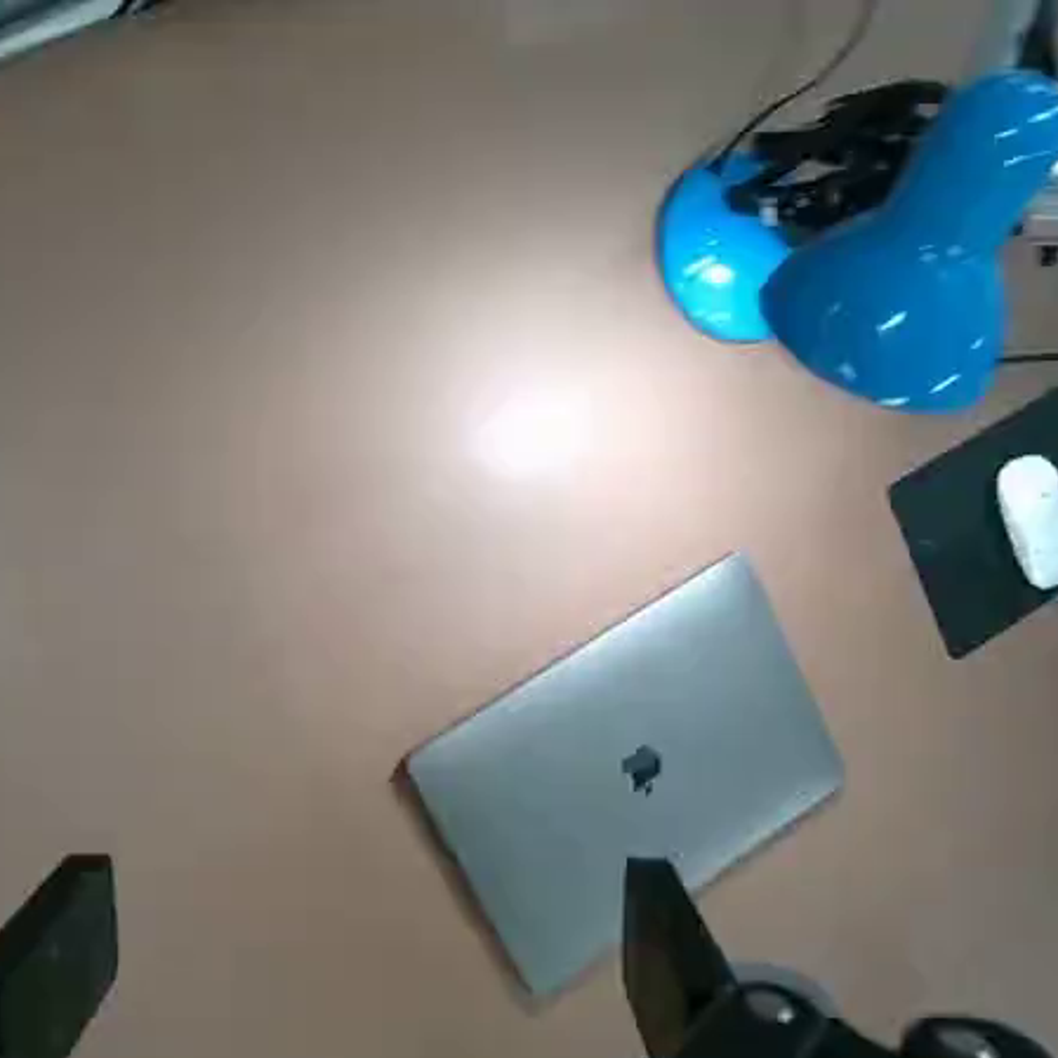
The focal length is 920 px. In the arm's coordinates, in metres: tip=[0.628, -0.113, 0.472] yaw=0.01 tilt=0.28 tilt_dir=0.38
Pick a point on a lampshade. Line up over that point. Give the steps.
Lampshade: at (887, 305)
Where the gripper would land: (242, 637)
Gap right in the picture ≈ 0.267 m
Gap up in the picture ≈ 0.164 m
Picture right, in the arm's axes = (cos(yaw), sin(yaw)) = (cos(0.01), sin(0.01)) = (1.000, 0.010)
Picture up, in the arm's axes = (-sin(yaw), cos(yaw)) = (-0.010, 1.000)
Move = gap right × picture right + gap up × picture up = 0.267 × (1.000, 0.010) + 0.164 × (-0.010, 1.000) = (0.265, 0.167) m
New position = tip + move = (0.628, -0.113) + (0.265, 0.167) = (0.893, 0.054) m
Distance to move = √(0.265² + 0.167²) = 0.313 m
Lined up before moving (within 0.02 m)? 0.313 ≥ 0.02, so no
